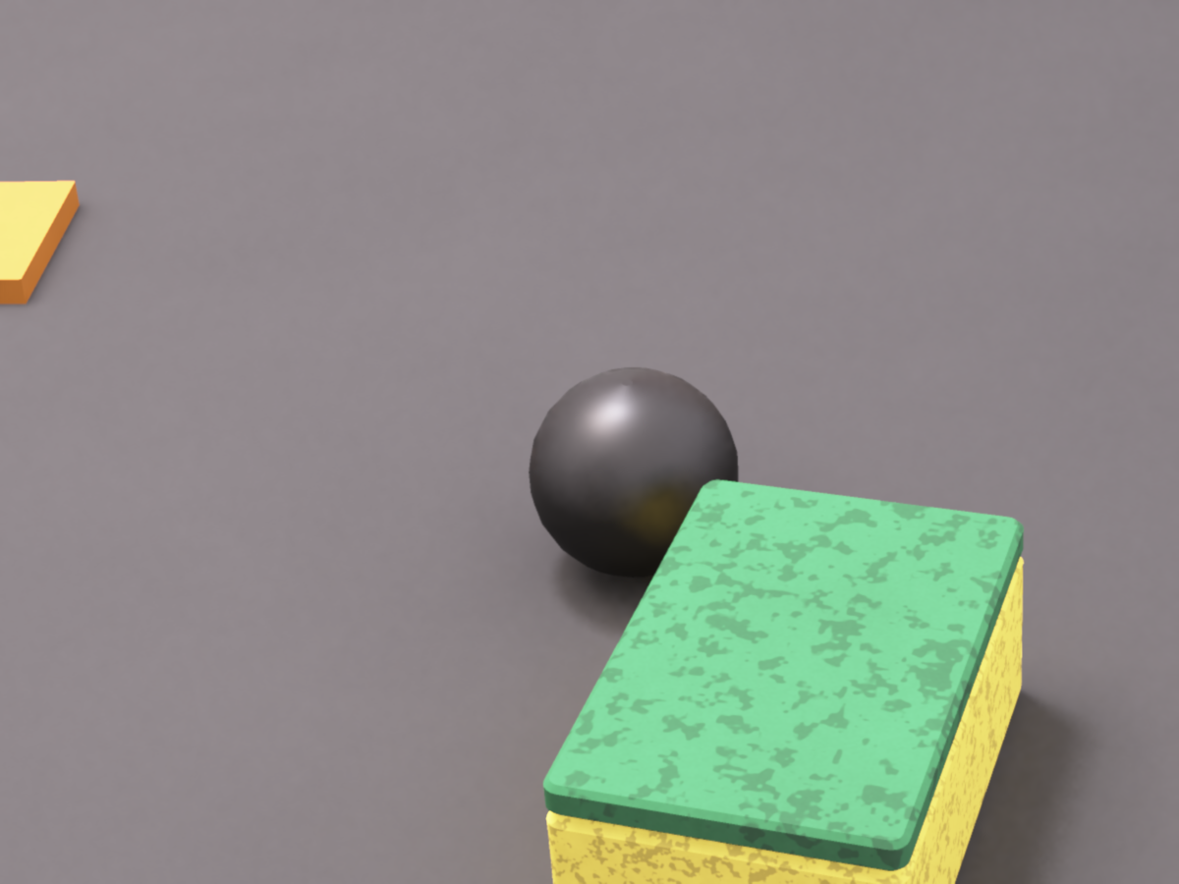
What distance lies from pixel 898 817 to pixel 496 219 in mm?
279

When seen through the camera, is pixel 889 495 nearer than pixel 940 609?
No

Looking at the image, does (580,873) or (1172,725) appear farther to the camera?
(1172,725)

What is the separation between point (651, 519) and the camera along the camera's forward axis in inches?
20.27

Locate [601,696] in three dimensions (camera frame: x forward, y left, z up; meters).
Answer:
(0.447, -0.002, -0.041)

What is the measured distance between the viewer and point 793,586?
18.46 inches

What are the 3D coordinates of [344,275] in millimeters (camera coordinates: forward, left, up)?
(647, 57, 38)

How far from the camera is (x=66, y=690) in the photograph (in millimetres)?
521

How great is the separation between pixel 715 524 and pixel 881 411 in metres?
0.106

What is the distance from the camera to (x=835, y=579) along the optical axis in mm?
470

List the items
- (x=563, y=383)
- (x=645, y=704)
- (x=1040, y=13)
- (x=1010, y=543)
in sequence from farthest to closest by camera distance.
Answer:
(x=1040, y=13) → (x=563, y=383) → (x=1010, y=543) → (x=645, y=704)

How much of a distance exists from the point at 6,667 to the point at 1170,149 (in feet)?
1.011

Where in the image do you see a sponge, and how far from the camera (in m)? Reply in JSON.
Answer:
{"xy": [798, 698], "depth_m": 0.443}

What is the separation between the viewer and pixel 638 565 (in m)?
0.523

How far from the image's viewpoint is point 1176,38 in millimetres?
723

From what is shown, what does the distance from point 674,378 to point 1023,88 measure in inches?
8.43

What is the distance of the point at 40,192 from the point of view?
68.0 centimetres

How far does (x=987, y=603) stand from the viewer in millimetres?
461
